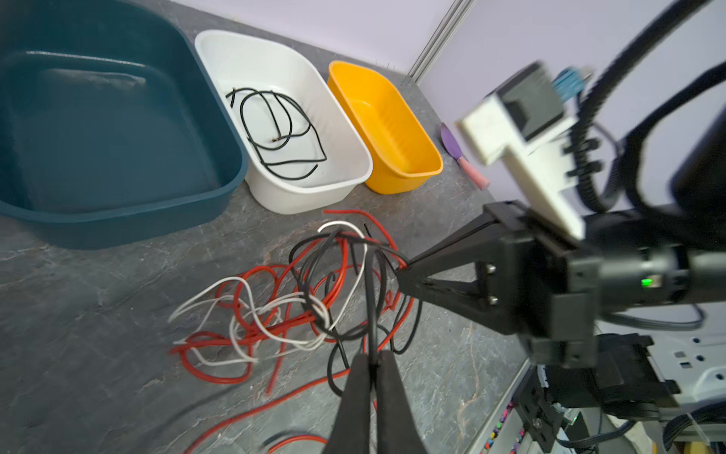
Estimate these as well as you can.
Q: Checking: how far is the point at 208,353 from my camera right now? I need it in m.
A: approx. 0.214 metres
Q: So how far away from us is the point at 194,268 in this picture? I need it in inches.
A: approx. 9.4 inches
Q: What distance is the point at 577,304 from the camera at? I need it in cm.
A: approx. 12.5 centimetres
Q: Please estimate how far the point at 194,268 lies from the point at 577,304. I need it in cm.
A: approx. 28.9 centimetres
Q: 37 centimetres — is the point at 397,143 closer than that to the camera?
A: no
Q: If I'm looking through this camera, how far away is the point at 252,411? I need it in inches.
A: approx. 8.3 inches
